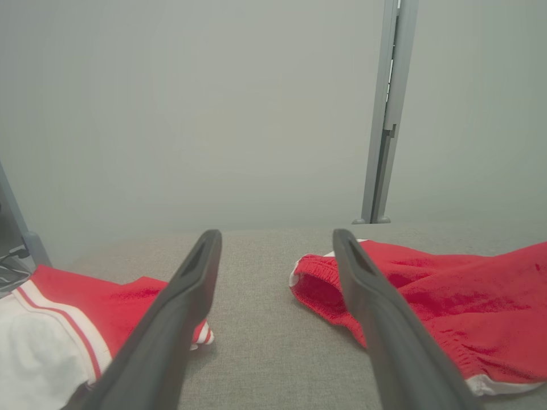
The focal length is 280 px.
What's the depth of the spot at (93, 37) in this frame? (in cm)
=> Its depth is about 62 cm.
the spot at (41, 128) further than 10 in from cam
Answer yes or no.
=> Yes.
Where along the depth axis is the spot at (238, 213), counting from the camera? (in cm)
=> Depth: 79 cm.
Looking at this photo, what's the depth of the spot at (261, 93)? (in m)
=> 0.67 m.
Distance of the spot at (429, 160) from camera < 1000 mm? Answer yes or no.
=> Yes.
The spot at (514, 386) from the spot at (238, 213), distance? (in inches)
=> Approximately 26 in.
